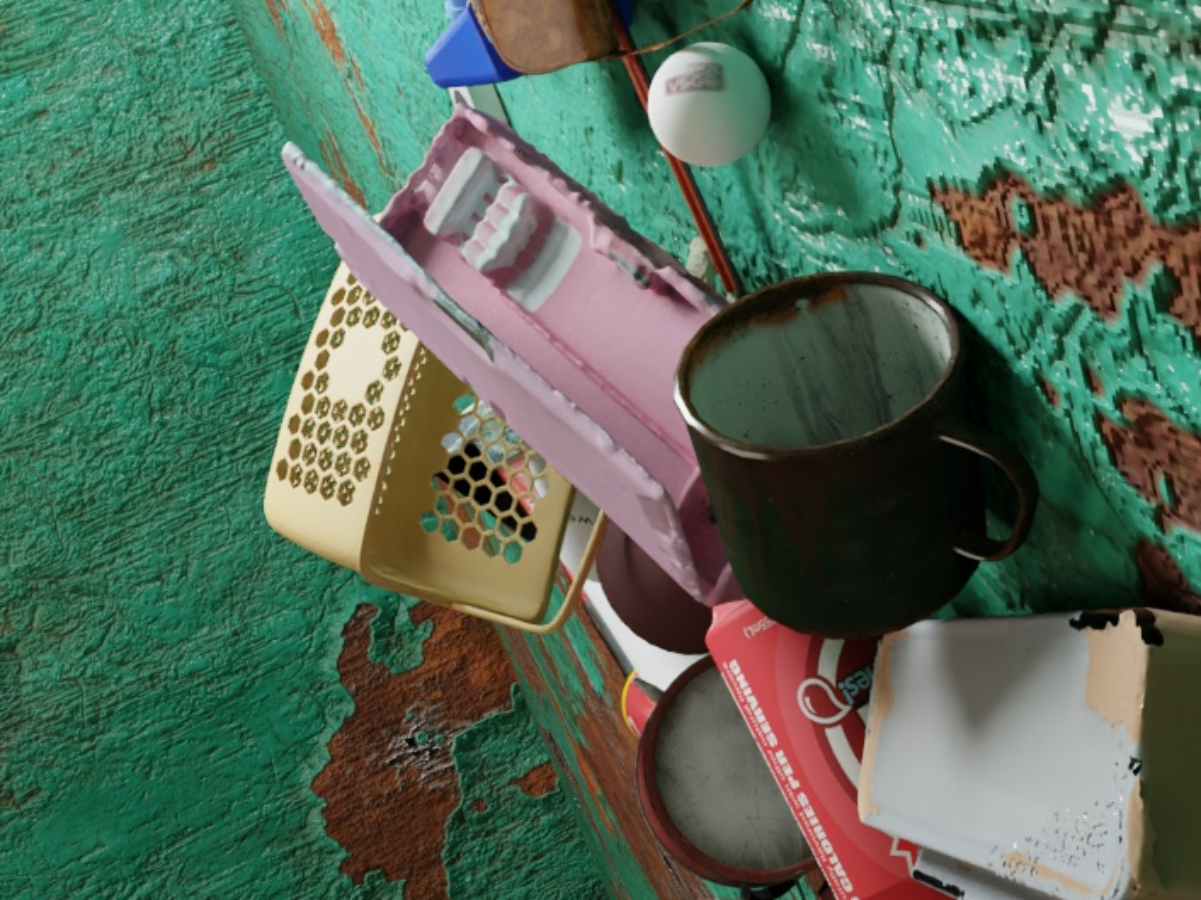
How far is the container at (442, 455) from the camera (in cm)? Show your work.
Edge pixels: (294, 367), (562, 621)
Physical span ≈ 17.2 cm
Span in pixels = √((562 - 294)² + (621 - 367)²) = 369 px
Focal length ≈ 1560 px
Depth = focal length × physical span / span in pixels = 1560 × 17.2 / 369 = 72.7 cm
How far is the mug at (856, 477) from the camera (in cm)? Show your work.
Edge pixels: (768, 286), (927, 616)
Physical span ≈ 10.9 cm
Span in pixels = √((927 - 768)² + (616 - 286)²) = 366 px
Depth = focal length × physical span / span in pixels = 1560 × 10.9 / 366 = 46.5 cm
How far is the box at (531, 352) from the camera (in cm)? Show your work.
Edge pixels: (286, 168), (740, 593)
Physical span ≈ 23.2 cm
Span in pixels = √((740 - 286)² + (593 - 168)²) = 622 px
Depth = focal length × physical span / span in pixels = 1560 × 23.2 / 622 = 58.2 cm
